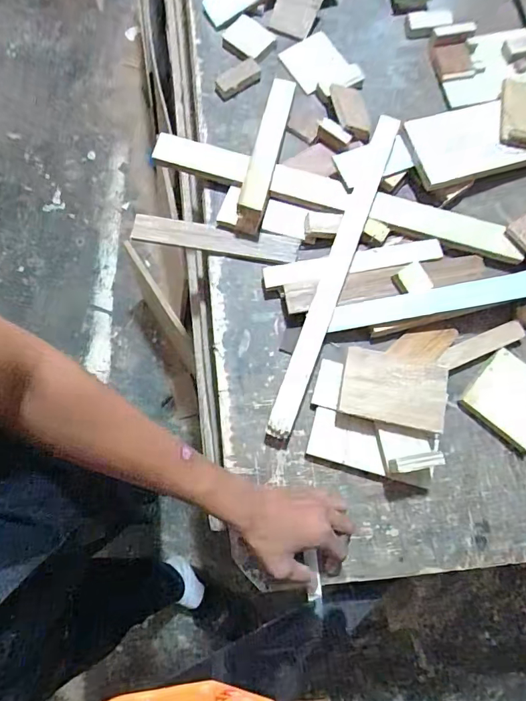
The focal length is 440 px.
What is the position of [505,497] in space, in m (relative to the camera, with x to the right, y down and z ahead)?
(0.302, 0.183, 0.550)

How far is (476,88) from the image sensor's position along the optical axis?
0.670m

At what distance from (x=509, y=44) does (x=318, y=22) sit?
29.0 centimetres

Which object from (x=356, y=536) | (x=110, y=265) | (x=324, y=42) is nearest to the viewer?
(x=356, y=536)

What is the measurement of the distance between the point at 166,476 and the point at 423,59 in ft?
2.310

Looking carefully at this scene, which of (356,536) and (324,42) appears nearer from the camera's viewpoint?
(356,536)

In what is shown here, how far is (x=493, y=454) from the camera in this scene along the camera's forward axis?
21.95 inches

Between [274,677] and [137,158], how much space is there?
1734 millimetres

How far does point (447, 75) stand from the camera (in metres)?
0.663

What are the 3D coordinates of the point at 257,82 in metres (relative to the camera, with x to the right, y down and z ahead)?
(-0.008, -0.400, 0.659)

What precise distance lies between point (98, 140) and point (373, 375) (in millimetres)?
1537

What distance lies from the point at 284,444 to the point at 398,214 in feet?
1.140

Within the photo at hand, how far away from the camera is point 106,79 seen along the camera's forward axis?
173.1 centimetres

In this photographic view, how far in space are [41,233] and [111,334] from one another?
478 millimetres

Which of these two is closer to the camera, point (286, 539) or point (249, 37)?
point (286, 539)

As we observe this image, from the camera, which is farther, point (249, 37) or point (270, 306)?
point (249, 37)

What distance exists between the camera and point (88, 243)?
1546mm

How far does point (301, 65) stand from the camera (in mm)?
675

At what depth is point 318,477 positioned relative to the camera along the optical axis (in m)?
0.554

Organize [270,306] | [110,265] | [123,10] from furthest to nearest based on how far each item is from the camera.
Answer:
[123,10] → [110,265] → [270,306]

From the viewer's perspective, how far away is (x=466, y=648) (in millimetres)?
1295

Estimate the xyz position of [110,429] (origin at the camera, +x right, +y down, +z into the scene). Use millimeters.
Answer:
(-130, 67, 376)

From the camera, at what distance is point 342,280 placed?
57.9cm
